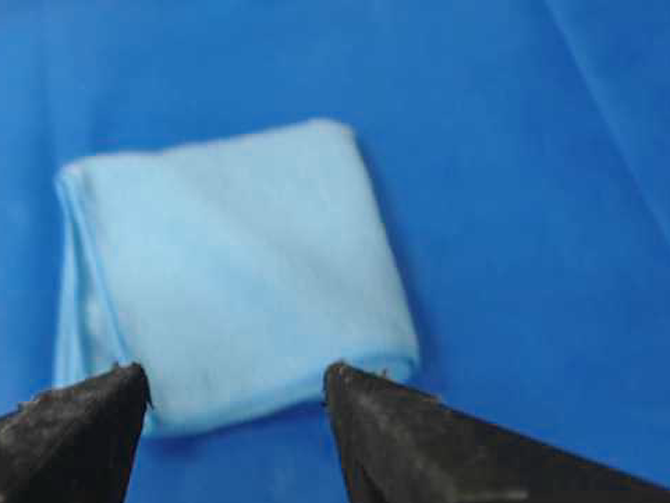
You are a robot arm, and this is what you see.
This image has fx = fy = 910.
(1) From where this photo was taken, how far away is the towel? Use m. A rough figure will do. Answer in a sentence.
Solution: Seen from the camera, the towel lies at a depth of 0.40 m.
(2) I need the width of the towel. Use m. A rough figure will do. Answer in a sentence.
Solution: The real width of the towel is roughly 0.15 m.
